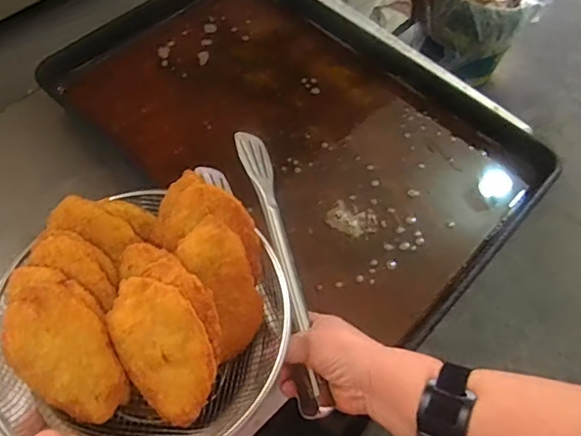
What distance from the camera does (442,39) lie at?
160.6 centimetres

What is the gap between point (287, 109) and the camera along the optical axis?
758 mm

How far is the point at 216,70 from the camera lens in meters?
0.790

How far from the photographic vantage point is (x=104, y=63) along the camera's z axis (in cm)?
73.8

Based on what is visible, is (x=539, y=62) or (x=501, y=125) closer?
(x=501, y=125)

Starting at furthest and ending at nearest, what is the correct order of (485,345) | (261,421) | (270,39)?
(485,345)
(270,39)
(261,421)

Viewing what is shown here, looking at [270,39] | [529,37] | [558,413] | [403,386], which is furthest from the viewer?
[529,37]

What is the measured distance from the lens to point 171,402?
45.2cm

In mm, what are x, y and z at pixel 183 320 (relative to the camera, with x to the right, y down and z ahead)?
(-85, 81, 420)

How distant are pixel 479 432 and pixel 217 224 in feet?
0.834

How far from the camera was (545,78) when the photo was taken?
6.152ft

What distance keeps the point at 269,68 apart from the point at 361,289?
0.373 meters

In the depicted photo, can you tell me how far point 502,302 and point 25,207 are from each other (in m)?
1.214

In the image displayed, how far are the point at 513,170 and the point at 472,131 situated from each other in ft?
0.251

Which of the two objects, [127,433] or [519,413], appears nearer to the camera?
[519,413]

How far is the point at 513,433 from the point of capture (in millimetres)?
362

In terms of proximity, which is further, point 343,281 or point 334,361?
point 343,281

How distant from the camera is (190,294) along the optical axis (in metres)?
0.429

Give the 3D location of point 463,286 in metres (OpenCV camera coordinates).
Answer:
(0.187, 0.074, 0.588)

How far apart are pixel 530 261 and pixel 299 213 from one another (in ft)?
3.389

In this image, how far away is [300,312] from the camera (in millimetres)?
491

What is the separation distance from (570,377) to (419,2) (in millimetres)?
1164

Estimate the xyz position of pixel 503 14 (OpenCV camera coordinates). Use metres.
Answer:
(0.591, -0.569, 1.510)
